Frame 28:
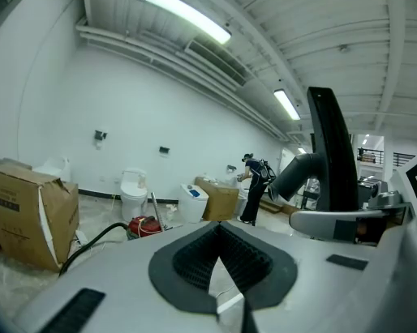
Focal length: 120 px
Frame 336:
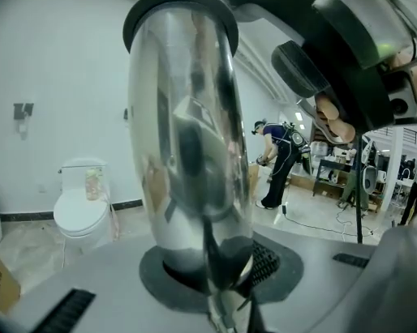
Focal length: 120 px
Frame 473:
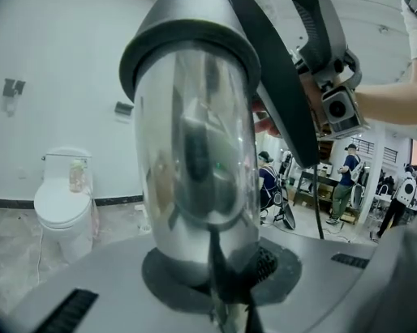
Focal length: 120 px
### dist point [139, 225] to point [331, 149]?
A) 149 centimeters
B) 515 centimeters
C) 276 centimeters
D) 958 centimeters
B

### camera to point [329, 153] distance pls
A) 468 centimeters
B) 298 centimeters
B

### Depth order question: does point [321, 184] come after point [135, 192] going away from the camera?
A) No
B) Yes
B

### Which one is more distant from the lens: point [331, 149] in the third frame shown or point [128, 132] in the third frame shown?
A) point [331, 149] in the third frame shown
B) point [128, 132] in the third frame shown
A

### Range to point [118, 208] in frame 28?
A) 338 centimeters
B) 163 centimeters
B

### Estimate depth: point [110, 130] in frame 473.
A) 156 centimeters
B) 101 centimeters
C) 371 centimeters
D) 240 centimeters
B

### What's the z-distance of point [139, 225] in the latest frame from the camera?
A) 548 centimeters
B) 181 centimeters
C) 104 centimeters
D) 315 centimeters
C

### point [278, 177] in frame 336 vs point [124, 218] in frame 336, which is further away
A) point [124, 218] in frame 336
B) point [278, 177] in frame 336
B

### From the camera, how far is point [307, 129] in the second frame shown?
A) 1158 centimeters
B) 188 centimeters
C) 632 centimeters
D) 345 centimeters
D

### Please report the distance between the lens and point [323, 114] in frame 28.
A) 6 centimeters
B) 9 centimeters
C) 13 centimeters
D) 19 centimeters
C

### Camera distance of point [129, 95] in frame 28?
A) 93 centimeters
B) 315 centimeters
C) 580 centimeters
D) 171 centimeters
D

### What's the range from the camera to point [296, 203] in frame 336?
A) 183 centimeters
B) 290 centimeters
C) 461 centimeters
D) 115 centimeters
A

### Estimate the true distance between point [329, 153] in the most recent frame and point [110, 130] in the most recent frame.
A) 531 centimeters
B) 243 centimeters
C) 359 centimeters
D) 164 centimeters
A

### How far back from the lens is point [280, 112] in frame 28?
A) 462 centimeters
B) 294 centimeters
B

